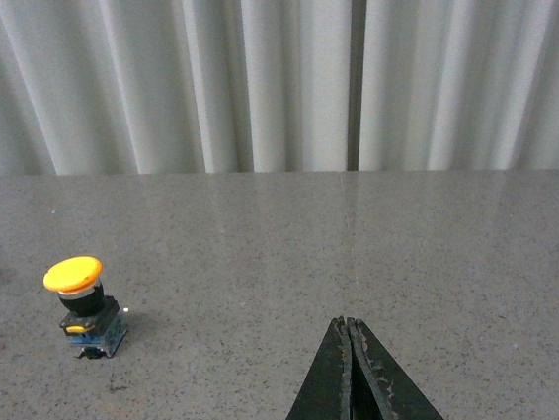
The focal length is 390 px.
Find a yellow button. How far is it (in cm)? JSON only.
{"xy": [75, 274], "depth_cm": 28.9}
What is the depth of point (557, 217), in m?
0.521
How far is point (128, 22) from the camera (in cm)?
57.5
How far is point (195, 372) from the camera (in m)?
0.305
